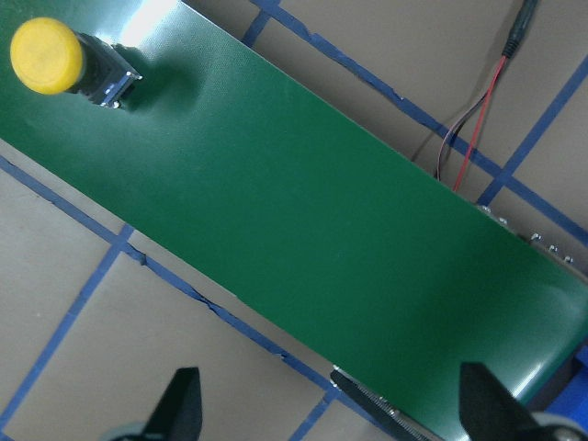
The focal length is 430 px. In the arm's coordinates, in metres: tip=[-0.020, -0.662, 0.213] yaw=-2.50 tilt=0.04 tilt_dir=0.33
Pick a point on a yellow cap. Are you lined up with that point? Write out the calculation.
Yellow cap: pixel (46, 48)
Where the gripper would land: (321, 282)
Error right in the picture: about -0.157 m
Error up in the picture: about 0.152 m
Picture right, in the arm's axes = (cos(yaw), sin(yaw)) = (cos(-2.50), sin(-2.50)) = (-0.801, -0.598)
Picture up, in the arm's axes = (-sin(yaw), cos(yaw)) = (0.598, -0.801)
Move = error right * picture right + error up * picture up = -0.157 * (-0.801, -0.598) + 0.152 * (0.598, -0.801) = (0.217, -0.028) m
Target = tip + move = (-0.020, -0.662) + (0.217, -0.028) = (0.197, -0.690) m
Distance to move = sqrt(0.217^2 + (-0.028)^2) = 0.219 m
Lined up (within 0.02 m)? 0.219 >= 0.02, so no
